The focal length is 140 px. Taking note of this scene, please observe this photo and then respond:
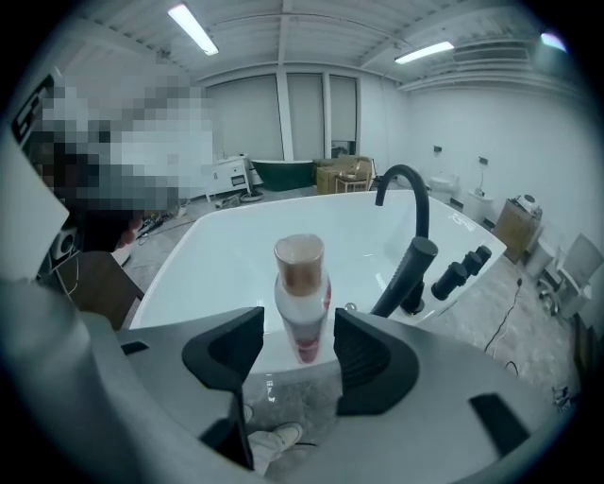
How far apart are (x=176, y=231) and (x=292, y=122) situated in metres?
3.273

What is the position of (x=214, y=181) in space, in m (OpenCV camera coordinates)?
(-1.862, -1.248, 2.646)

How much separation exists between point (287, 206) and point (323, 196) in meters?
0.219

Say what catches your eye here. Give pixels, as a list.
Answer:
- bottle (302, 293)

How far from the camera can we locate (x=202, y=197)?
318.5 centimetres

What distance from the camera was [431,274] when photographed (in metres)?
0.690

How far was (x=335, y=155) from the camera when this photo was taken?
10.961 feet

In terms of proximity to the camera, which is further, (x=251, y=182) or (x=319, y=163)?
(x=251, y=182)

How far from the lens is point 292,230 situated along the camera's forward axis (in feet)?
2.796

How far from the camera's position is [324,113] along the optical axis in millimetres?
2687

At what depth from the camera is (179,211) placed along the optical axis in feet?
7.774

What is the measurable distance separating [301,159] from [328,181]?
167.8 centimetres

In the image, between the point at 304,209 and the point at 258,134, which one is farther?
the point at 258,134

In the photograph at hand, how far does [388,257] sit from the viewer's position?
990mm

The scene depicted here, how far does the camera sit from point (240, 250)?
83.1cm

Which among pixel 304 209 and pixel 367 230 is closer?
pixel 304 209

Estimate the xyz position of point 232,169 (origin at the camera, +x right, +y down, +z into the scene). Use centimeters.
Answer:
(-142.6, -143.6, 259.8)

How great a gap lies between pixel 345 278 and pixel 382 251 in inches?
15.28
